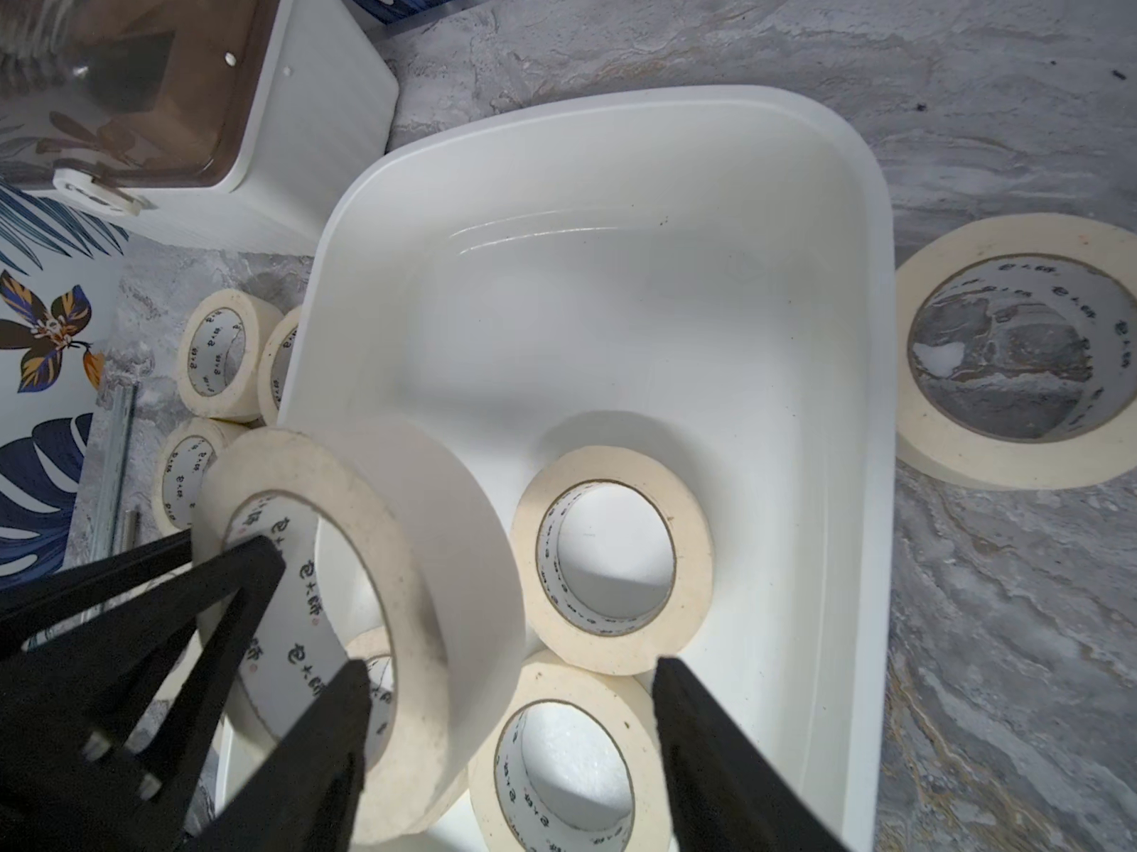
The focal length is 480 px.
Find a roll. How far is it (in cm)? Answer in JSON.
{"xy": [1018, 273], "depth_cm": 23.5}
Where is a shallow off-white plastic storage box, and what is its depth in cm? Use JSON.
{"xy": [616, 268], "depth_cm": 33.4}
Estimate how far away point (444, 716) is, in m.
0.121
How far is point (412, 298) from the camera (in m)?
0.402
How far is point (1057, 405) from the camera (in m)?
0.235
